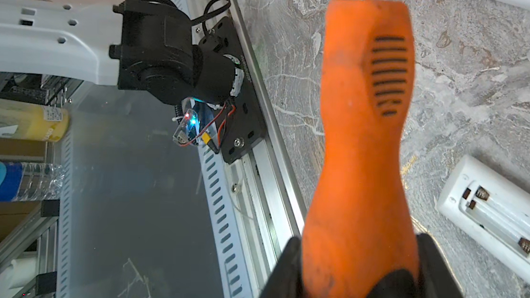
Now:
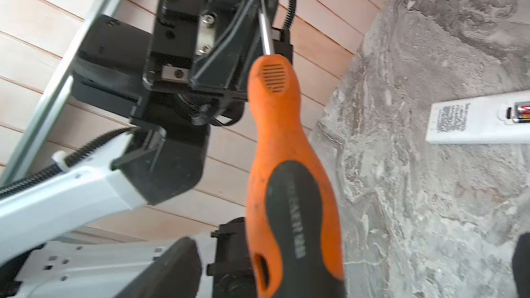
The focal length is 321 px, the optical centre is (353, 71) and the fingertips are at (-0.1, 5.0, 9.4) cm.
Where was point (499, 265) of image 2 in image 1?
[466, 123]
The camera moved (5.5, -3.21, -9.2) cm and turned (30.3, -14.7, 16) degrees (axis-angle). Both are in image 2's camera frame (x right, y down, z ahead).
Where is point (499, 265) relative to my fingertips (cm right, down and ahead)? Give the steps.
Match in image 1: (466, 123)
Lens distortion: small
Without the rotation = (466, 123) rotated by (-30.3, 14.7, -16) degrees = (665, 293)
Parallax in x = 665 − 499 = 166 px
Pixels from centre = 665 − 353 = 312 px
Depth = (focal length × move right − pixels from centre × move ahead) ÷ parallax = (321 × 5.5 − 312 × (-9.2)) ÷ 166 = (1765.5 − (-2870.4)) ÷ 166 = 4635.9 ÷ 166 = 27.9 cm
Right of the camera ≈ 12.8 cm
Down from the camera ≈ 15.9 cm
From the fingertips = (right, down, depth) − fingertips = (12.8, 15.9, 27.9) − (-0.1, 5.0, 9.4) = (12.9, 10.9, 18.5) cm
Would the fingertips close on that exact spot? no
